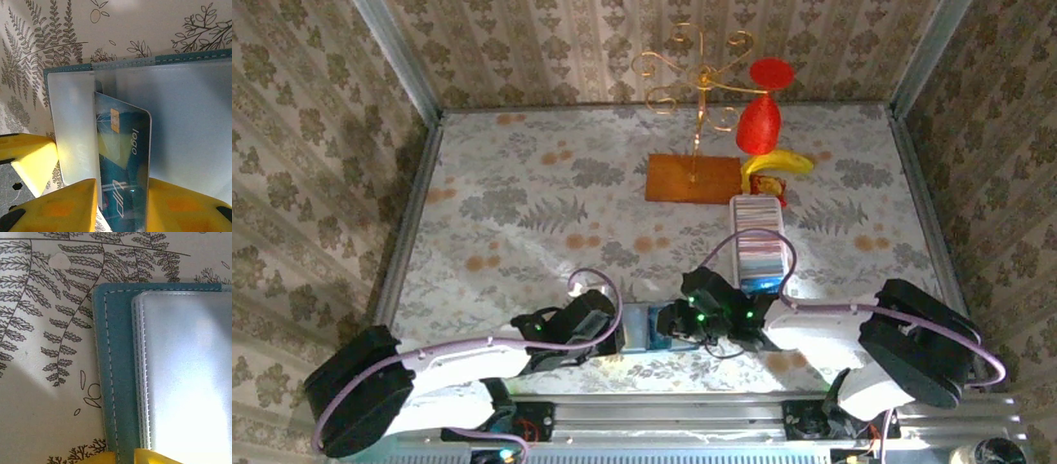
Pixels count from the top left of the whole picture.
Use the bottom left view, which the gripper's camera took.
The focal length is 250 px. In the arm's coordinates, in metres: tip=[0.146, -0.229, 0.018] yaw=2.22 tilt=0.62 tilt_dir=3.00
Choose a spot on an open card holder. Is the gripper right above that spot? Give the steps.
Open card holder: at (117, 377)
Where the gripper would land: (123, 460)
Gap right in the image ≈ -0.001 m
Gap up in the image ≈ 0.031 m
Image right, in the arm's axes = (cos(yaw), sin(yaw)) = (cos(2.22), sin(2.22)) = (-0.605, 0.797)
Image up, in the arm's axes = (-sin(yaw), cos(yaw)) = (-0.797, -0.605)
Move = gap right × image right + gap up × image up = -0.001 × (-0.605, 0.797) + 0.031 × (-0.797, -0.605) = (-0.024, -0.020) m
New position = tip + move = (0.146, -0.229) + (-0.024, -0.020) = (0.122, -0.249) m
Length of the move = √((-0.024)² + (-0.020)²) = 0.031 m
Lined up (within 0.02 m)? 0.031 ≥ 0.02, so no
